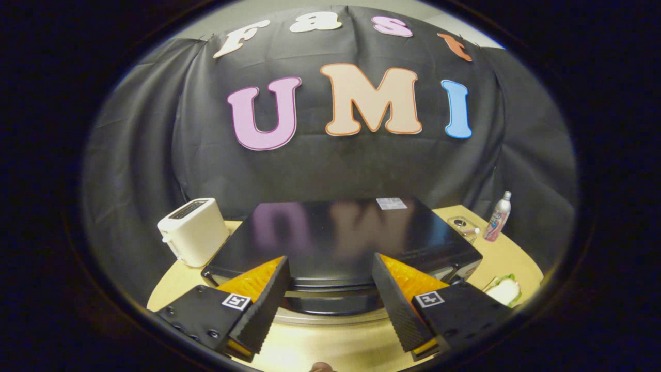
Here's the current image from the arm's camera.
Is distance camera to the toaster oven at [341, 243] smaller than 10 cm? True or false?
False.
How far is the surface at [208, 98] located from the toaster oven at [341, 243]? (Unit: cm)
Around 77.4 cm.
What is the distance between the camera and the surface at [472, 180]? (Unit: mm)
I'd estimate 598 mm.
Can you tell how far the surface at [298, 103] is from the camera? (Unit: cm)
It's roughly 46.3 cm from the lens.
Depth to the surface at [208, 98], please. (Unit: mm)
Depth: 438 mm.
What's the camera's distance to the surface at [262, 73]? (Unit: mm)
Looks like 419 mm.
